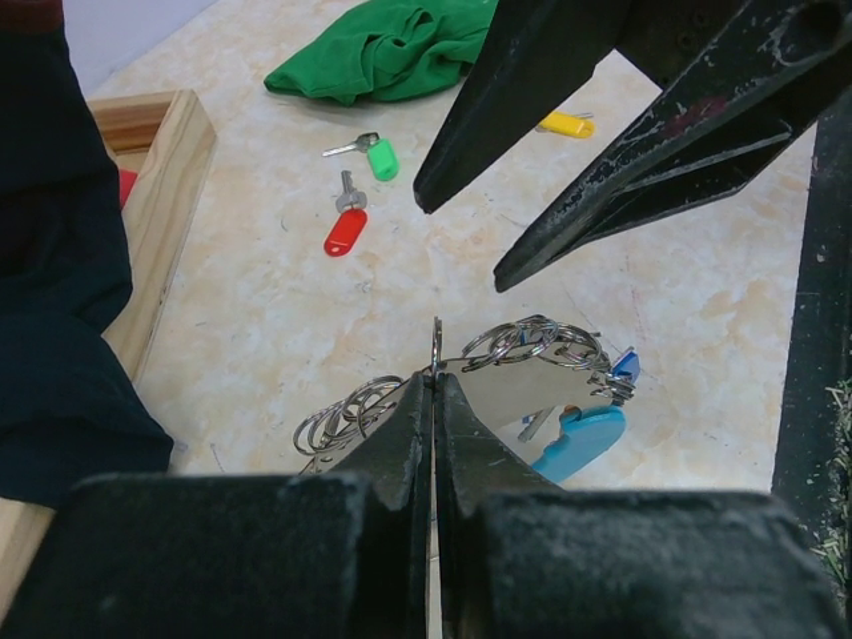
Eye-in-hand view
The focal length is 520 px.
Q1. If you flipped this picture across its vertical axis, on which side of the yellow-capped key @ column 561, row 123 would the red-tagged key @ column 350, row 225 be: right or left?
A1. right

Q2. Which side edge of the image is the yellow-capped key @ column 561, row 123 not nearer to than the red-tagged key @ column 350, row 225, right or left?
A2. left

